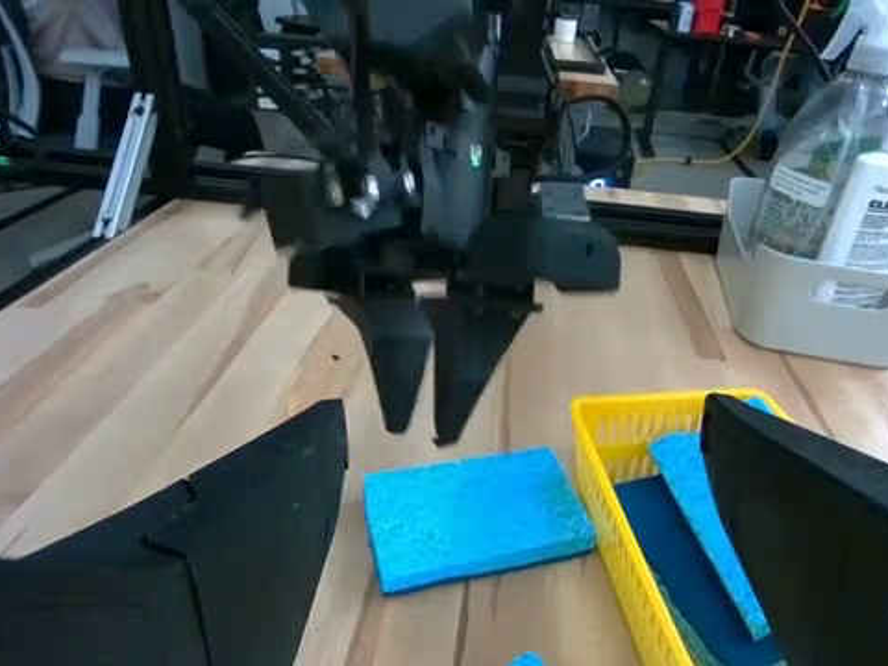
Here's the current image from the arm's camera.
In the wrist camera image, the vertical offset of the small white bottle @ 885,185 from the gripper's pointing line is 0.3cm up.
The spray bottle @ 857,93 lies to the gripper's right.
In the tool frame, the up-or-down offset from the tool line to the spray bottle @ 857,93 is 6.2cm up.
In the pointing direction, the distance still to close between the jaws and the small white bottle @ 885,185 is 31.5cm.
Along the tool axis, the spray bottle @ 857,93 sits beyond the tool tip by 36.2cm.
With the gripper as reference, the small white bottle @ 885,185 sits to the right.
